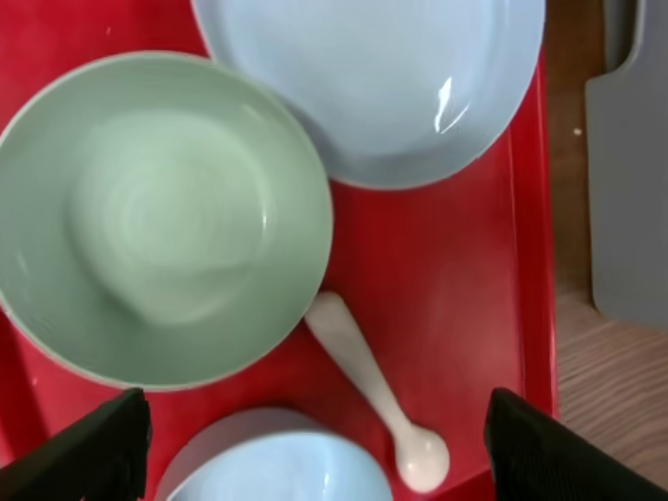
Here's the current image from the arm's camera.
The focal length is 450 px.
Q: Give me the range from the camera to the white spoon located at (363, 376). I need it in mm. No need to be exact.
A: The camera is 245 mm from the white spoon located at (363, 376).
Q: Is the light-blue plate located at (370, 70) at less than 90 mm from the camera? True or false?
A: False.
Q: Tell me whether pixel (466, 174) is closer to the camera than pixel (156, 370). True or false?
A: False.
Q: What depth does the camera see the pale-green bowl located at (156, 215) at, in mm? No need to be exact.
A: 198 mm from the camera.
